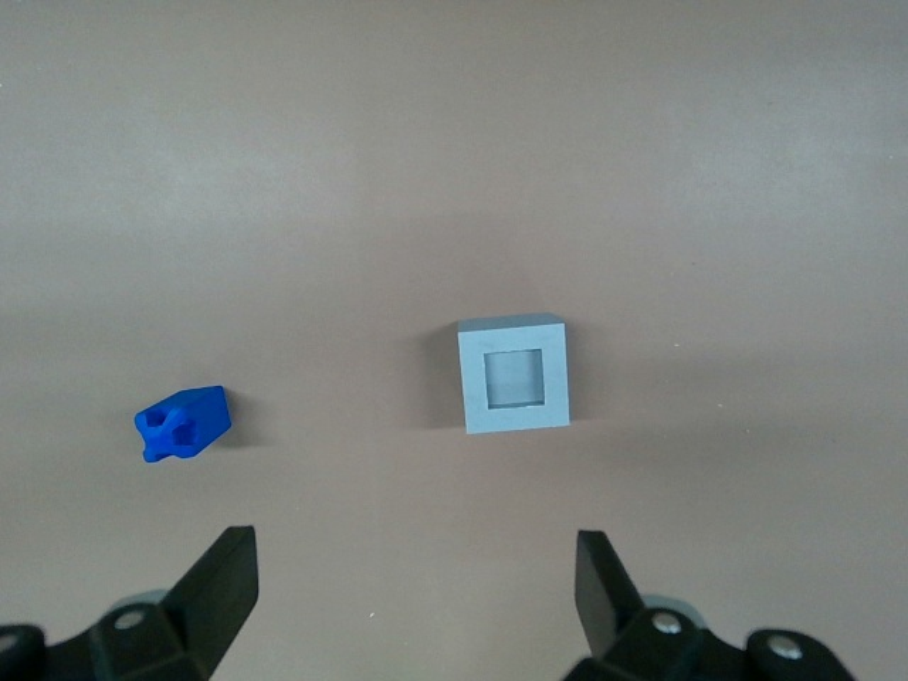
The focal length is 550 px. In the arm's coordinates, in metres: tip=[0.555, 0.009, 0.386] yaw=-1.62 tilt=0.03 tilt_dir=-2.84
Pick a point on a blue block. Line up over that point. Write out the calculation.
Blue block: pixel (512, 355)
Going straight down, the gripper lands at: (448, 334)
Error right in the image ≈ 0.057 m
Error up in the image ≈ -0.009 m
Image right, in the arm's axes = (cos(yaw), sin(yaw)) = (cos(-1.62), sin(-1.62)) = (-0.049, -0.999)
Image up, in the arm's axes = (-sin(yaw), cos(yaw)) = (0.999, -0.049)
Move = error right × image right + error up × image up = 0.057 × (-0.049, -0.999) + (-0.009) × (0.999, -0.049) = (-0.012, -0.057) m
Target = tip + move = (0.555, 0.009) + (-0.012, -0.057) = (0.543, -0.048) m
Length of the move = √((-0.012)² + (-0.057)²) = 0.058 m
Lined up already (within 0.02 m)? 0.058 ≥ 0.02, so no
